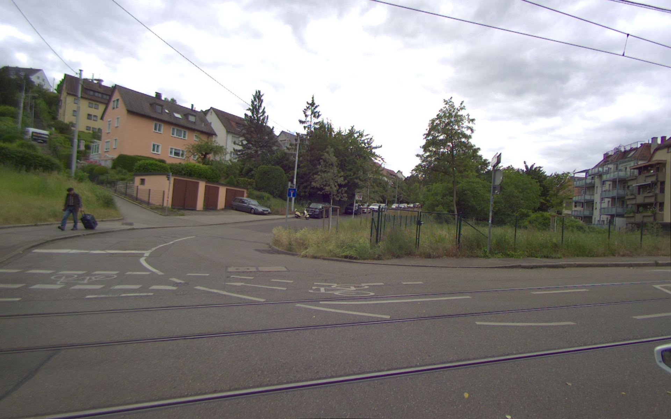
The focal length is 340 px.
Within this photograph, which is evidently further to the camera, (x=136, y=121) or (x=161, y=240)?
(x=136, y=121)

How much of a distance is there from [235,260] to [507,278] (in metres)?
7.22

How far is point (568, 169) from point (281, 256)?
20774 millimetres

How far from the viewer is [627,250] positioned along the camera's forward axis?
15216mm

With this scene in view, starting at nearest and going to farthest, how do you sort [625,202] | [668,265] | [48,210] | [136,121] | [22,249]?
[22,249] < [668,265] < [48,210] < [136,121] < [625,202]

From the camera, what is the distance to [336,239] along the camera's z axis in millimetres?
12716

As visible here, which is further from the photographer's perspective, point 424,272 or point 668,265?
point 668,265

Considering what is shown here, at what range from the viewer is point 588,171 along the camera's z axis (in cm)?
6689

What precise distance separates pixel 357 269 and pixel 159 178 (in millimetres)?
26956

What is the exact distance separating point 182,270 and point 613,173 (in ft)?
241

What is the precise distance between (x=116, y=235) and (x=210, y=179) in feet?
71.8

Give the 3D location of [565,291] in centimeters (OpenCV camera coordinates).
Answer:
(472, 157, 713)

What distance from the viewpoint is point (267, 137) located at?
52.0 meters

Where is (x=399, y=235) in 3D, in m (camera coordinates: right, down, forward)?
(2.32, 0.84, 13.07)

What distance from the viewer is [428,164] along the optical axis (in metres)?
46.3

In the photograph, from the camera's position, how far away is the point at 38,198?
17.1 meters

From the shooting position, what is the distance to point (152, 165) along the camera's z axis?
37.0m

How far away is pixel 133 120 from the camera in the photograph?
4483 centimetres

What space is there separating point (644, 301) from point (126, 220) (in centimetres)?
2202

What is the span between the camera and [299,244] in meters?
13.3

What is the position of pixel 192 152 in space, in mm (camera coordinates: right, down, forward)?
(-21788, -8555, 51274)

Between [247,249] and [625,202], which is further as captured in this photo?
[625,202]

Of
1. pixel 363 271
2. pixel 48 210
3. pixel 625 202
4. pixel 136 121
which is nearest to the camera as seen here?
pixel 363 271
